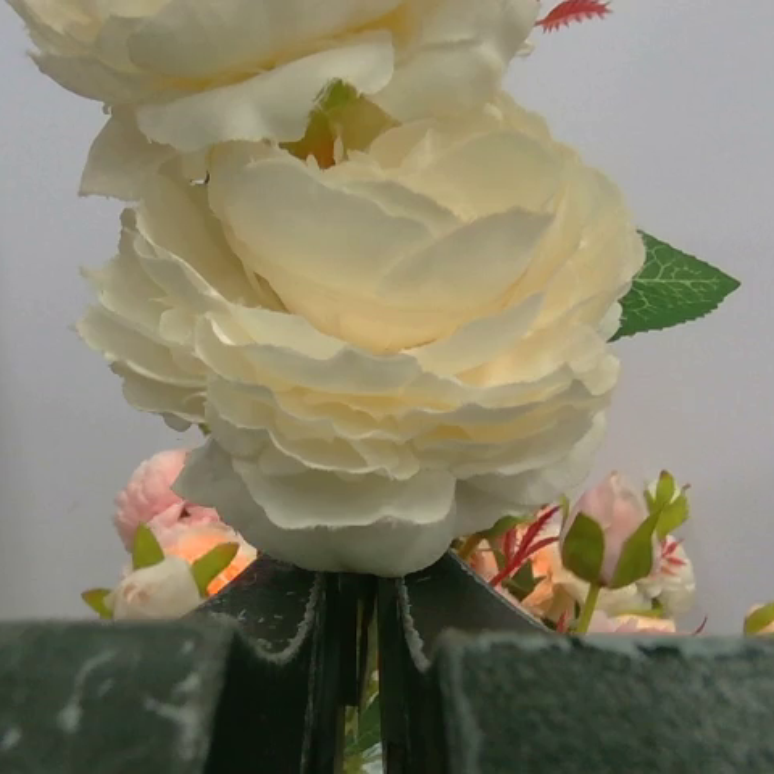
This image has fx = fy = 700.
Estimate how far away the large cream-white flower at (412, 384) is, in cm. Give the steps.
Physical span ≈ 5.3 cm
Endpoints: (294, 156), (486, 526)
Apparent span = √((486 - 294)² + (526 - 156)²) = 417 px
Depth = focal length · physical span / apparent span = 700 · 5.3 / 417 = 8.9 cm
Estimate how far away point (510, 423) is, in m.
0.086
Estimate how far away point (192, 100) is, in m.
0.080
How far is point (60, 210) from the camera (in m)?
0.594
